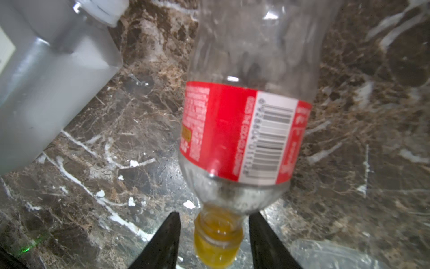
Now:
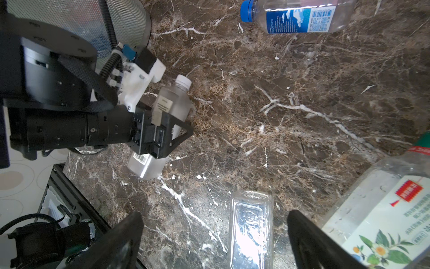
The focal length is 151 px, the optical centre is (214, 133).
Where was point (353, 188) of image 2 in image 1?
out of view
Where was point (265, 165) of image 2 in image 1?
[362, 188]
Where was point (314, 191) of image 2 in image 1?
out of view
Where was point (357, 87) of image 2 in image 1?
out of view
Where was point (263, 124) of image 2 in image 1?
[369, 81]
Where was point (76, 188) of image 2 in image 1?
out of view
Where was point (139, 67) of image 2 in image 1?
out of view
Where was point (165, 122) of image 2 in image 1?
moved
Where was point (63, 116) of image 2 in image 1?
out of view
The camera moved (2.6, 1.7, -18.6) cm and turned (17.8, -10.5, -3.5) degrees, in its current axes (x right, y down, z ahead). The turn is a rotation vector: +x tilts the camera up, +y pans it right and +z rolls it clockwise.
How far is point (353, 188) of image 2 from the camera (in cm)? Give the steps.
Match in image 1: out of view, so can't triangulate
Depth by eye ~ 18.8 cm
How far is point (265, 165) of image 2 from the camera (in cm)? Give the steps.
Match in image 1: (362, 188)
Lens distortion: small
Corrected for the turn = (362, 188) rotated by (-17.8, 10.5, 3.5) degrees = (473, 294)
Shift in x = 473 - 265 = 208 px
Pixels from centre = 473 - 214 = 259 px
Depth = (focal length * move right - pixels from centre * move ahead) / shift = (151 * 2.6 - 259 * (-18.6)) / 208 = (392.6 - (-4817.4)) / 208 = 5210 / 208 = 25.0 cm
